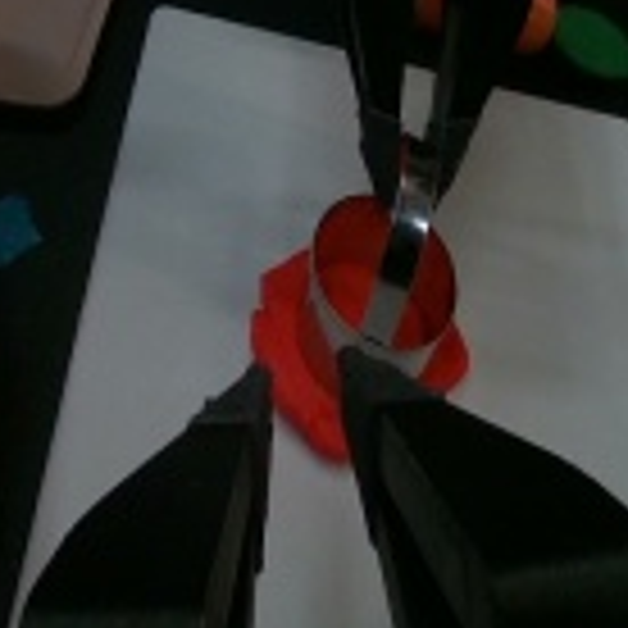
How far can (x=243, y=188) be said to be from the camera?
32.0cm

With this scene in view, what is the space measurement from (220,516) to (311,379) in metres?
0.185

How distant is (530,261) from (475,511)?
26.1 cm

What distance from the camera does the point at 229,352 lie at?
0.281 meters

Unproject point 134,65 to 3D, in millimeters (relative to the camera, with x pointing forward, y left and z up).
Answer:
(344, 89, 92)

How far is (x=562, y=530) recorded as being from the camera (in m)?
0.079

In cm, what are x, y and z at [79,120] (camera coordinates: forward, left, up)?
(32.2, 10.8, 6.7)

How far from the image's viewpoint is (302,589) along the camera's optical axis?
244mm

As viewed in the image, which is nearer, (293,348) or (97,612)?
(97,612)

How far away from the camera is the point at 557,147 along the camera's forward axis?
0.368 metres

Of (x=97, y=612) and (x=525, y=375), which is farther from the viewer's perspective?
(x=525, y=375)

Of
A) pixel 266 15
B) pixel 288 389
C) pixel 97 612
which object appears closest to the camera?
pixel 97 612

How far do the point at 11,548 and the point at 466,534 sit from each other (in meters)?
0.196

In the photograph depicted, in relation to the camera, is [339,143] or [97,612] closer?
[97,612]

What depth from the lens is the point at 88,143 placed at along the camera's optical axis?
31.7cm

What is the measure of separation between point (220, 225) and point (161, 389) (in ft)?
0.218

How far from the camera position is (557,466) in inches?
3.63

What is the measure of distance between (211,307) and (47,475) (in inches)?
3.15

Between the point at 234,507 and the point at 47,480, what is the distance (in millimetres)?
176

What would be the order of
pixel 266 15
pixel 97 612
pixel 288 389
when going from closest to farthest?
pixel 97 612 < pixel 288 389 < pixel 266 15

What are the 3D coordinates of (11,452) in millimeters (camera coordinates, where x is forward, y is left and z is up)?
(247, 106, -36)

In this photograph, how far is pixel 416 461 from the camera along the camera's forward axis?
0.097m

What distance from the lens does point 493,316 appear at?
31.2cm
